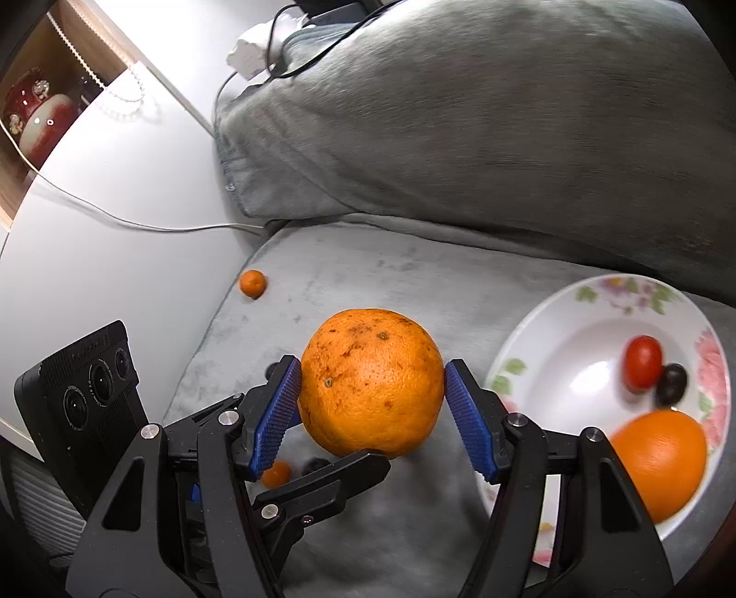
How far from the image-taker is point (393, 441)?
0.098 m

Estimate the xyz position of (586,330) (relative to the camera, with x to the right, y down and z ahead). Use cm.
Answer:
(13.7, 2.5, 13.9)

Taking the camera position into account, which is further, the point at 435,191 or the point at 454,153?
the point at 435,191

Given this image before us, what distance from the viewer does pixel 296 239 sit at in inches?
15.28

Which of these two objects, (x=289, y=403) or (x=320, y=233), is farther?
(x=320, y=233)

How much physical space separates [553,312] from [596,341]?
0.127 ft

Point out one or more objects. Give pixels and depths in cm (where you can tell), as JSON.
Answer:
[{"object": "grey cushion", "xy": [368, 276], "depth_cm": 28.0}, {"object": "red tomato", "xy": [643, 361]}, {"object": "flowered plate", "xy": [575, 322], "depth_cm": 14.2}, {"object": "small tangerine", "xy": [252, 283], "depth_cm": 35.2}, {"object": "dark grape", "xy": [672, 384]}]

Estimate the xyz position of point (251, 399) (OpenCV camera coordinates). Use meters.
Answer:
(-0.040, 0.037, 0.085)

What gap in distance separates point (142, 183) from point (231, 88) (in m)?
0.191

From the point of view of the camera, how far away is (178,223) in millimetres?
340

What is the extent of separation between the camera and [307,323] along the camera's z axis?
0.291m

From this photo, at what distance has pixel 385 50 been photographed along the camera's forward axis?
12.2cm

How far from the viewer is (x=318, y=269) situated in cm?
32.8

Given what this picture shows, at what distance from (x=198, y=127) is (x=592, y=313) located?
506 mm

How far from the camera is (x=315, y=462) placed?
18.8 cm

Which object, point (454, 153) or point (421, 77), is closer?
point (421, 77)

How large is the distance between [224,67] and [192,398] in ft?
1.663

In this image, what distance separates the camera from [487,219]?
0.695 feet
